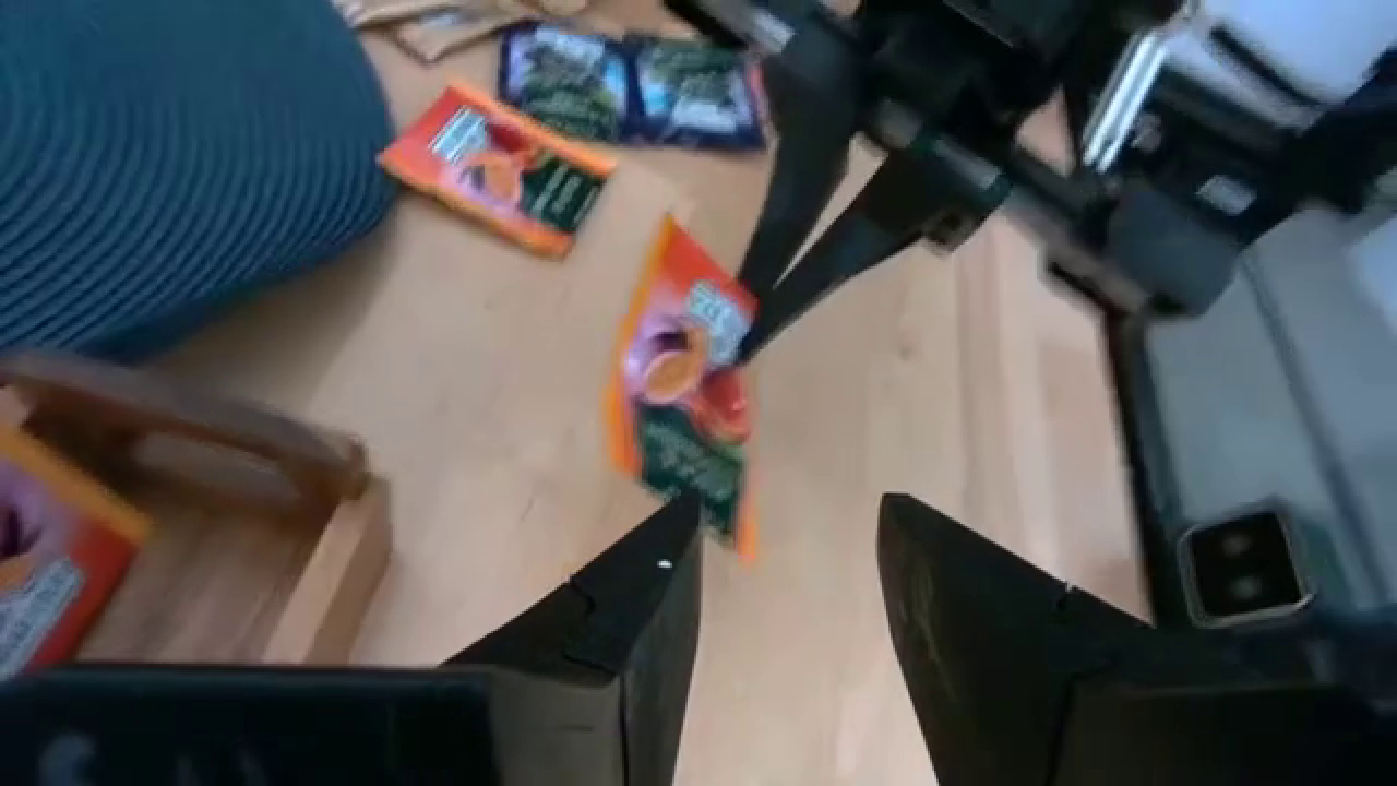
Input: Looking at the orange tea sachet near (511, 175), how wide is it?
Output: 7.4 cm
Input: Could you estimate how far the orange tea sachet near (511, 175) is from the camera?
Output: 28.4 cm
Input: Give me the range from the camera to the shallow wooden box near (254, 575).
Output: 18.0 cm
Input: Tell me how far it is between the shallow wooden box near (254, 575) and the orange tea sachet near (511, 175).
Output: 17.5 cm
